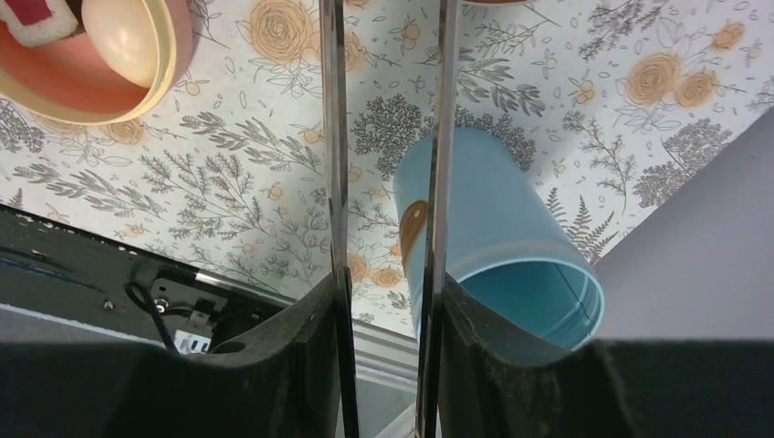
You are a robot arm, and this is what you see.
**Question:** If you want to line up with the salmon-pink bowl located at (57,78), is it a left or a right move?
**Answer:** left

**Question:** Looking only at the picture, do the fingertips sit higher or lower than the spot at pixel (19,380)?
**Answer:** higher

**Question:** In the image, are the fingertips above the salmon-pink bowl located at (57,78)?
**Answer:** no

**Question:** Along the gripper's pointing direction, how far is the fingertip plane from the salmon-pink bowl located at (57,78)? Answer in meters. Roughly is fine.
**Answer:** ~0.14 metres

